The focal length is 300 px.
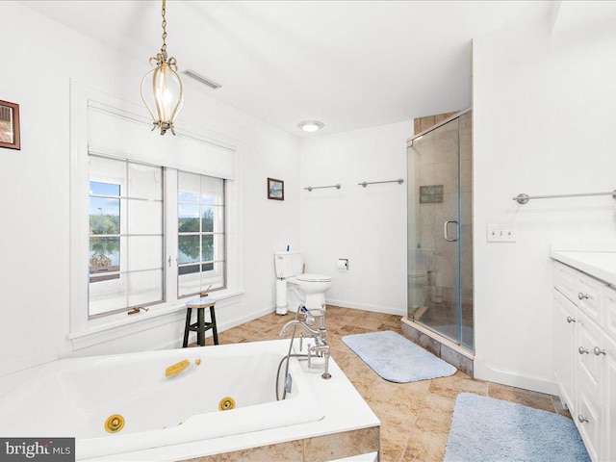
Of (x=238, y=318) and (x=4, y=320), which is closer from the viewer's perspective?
(x=4, y=320)

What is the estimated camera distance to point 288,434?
1.07 meters

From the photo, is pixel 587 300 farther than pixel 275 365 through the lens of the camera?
No

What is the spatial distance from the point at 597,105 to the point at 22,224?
3.50m

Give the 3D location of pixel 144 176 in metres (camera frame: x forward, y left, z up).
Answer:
(2.56, 1.38, 0.46)

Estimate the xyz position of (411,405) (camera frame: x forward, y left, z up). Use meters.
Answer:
(1.84, -0.63, -1.06)

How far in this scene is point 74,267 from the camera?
1985 mm

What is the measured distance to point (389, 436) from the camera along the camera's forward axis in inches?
61.9

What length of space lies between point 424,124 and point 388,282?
1.95 meters

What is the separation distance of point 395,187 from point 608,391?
292 centimetres

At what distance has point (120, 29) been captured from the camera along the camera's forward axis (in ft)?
6.63

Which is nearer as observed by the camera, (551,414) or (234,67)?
(551,414)

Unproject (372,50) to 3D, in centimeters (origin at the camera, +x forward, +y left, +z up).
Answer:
(227, -48, 135)

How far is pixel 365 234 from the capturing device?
3.96m

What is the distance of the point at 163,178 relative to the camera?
2674mm

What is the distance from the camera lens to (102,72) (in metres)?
2.17

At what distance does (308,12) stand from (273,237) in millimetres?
2473

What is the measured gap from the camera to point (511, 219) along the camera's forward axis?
2037 mm

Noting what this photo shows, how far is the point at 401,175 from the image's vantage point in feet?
12.2

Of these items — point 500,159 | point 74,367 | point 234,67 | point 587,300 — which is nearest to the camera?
point 587,300

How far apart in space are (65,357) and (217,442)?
1.54 m

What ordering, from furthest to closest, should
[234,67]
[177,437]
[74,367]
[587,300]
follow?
[234,67], [74,367], [587,300], [177,437]

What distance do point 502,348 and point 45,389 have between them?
2.68 m
